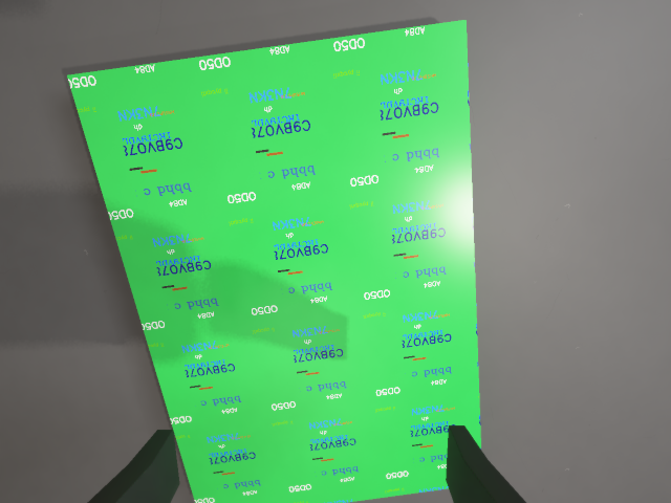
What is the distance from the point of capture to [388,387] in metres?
0.21

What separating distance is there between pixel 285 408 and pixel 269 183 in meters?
0.12

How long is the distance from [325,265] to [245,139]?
0.225ft

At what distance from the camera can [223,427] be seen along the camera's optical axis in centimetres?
21.6

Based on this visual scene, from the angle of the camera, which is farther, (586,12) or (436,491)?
(436,491)

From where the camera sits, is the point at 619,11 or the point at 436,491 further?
the point at 436,491

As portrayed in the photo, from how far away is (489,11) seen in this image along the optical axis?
183 mm

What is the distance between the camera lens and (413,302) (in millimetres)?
200

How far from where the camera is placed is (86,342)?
222mm

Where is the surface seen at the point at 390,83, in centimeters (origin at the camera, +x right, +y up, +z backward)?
(2.4, 7.3, -17.0)

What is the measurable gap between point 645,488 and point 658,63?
0.27m

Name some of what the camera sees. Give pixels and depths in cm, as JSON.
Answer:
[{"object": "book", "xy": [300, 257], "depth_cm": 19.1}]

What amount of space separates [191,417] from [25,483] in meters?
0.13

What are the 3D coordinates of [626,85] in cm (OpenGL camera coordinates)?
(14.3, 8.2, -19.4)

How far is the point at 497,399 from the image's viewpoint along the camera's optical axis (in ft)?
0.80

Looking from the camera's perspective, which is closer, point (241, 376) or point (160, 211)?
point (160, 211)

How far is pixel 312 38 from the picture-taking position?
7.23 inches

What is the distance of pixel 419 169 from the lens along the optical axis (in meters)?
0.18
